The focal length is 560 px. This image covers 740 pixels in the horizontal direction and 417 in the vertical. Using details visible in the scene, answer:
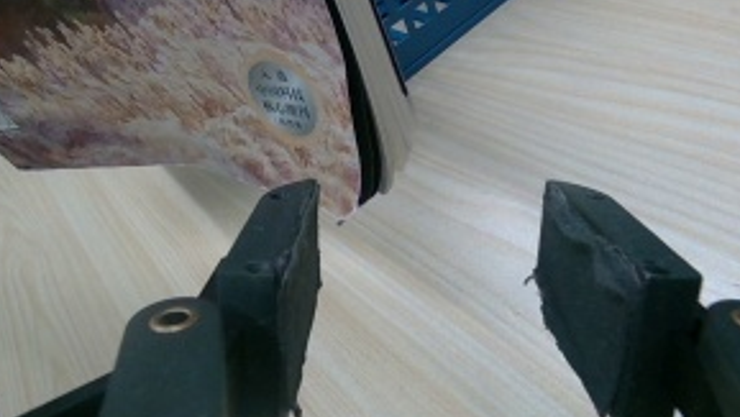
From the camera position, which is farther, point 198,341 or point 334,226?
point 334,226

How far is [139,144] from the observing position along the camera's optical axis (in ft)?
0.71

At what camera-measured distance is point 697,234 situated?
0.21 meters

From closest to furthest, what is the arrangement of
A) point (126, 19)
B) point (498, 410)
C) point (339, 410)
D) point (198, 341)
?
point (198, 341), point (126, 19), point (498, 410), point (339, 410)

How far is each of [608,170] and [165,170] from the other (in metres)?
0.27

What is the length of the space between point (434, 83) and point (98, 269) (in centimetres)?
22.0

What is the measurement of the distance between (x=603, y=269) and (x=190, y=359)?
2.14 inches

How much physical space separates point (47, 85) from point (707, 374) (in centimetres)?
22.4

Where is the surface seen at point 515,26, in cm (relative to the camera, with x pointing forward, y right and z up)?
(33.5, 8.9, 11.2)

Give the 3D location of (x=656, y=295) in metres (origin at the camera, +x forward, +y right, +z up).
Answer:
(0.068, 0.035, -0.011)

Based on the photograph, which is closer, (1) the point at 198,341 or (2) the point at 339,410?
(1) the point at 198,341

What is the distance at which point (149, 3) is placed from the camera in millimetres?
160

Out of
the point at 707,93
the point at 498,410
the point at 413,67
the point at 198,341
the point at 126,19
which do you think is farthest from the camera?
the point at 413,67

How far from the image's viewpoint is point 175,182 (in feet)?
1.15

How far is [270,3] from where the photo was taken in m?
0.14

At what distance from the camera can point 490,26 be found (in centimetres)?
34.3

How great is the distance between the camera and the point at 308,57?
14.7cm

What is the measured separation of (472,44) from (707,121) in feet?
0.48

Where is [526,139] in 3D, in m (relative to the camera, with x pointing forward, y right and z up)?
(0.269, 0.076, 0.034)

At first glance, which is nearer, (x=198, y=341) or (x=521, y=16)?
(x=198, y=341)

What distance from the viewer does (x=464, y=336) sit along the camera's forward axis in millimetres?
212

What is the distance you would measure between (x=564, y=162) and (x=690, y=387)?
0.19m

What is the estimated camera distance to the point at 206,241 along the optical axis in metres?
0.30
